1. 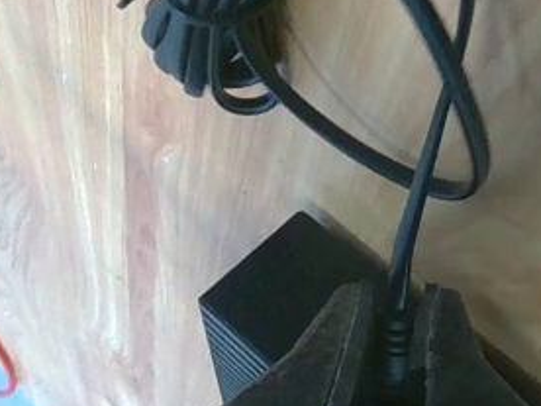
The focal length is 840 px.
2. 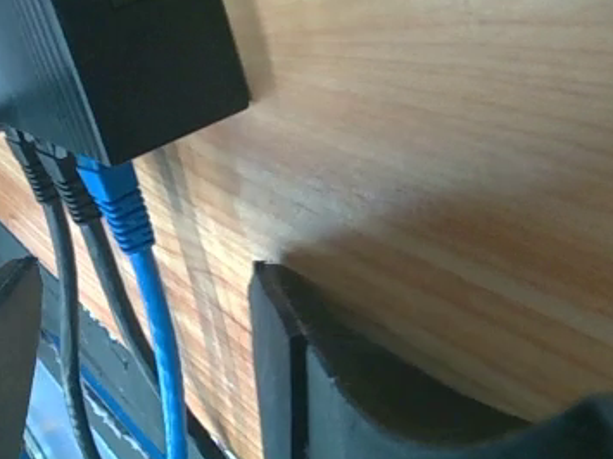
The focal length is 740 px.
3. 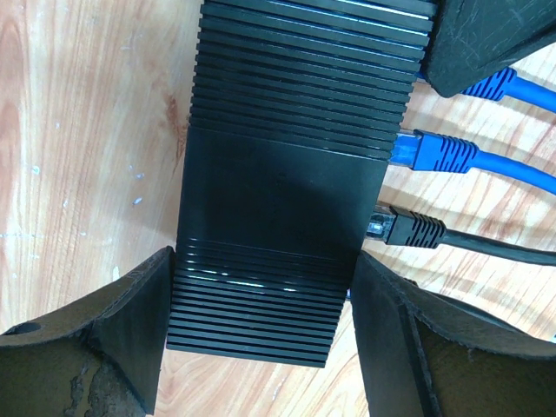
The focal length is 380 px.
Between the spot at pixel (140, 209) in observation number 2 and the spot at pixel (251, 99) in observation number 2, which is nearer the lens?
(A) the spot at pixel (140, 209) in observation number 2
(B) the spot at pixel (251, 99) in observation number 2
B
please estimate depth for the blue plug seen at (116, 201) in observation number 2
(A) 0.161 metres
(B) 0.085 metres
A
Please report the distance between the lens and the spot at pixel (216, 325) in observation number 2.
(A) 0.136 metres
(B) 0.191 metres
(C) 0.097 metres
B
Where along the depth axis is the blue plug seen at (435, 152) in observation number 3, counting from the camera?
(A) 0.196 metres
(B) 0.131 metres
B
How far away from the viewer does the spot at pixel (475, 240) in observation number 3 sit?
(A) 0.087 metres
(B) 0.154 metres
B
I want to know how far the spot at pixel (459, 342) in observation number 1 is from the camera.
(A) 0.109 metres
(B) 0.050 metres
A
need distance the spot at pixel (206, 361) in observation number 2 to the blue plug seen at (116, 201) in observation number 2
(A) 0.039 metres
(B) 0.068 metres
B
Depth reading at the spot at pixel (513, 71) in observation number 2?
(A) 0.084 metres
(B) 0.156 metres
A
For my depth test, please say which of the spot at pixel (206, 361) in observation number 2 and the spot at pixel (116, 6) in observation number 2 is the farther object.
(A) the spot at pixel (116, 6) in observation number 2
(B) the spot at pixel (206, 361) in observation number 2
B
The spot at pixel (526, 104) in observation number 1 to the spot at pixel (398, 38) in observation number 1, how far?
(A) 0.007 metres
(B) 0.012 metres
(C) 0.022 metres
C
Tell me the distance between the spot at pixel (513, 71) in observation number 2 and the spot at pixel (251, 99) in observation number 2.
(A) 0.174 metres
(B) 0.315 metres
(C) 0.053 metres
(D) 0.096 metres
C
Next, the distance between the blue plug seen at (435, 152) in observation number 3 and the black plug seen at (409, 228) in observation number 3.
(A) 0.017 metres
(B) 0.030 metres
B
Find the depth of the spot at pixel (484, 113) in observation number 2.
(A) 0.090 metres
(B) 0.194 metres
A
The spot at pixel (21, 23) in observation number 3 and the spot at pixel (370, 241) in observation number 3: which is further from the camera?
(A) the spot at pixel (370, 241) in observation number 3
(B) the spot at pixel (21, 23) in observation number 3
A
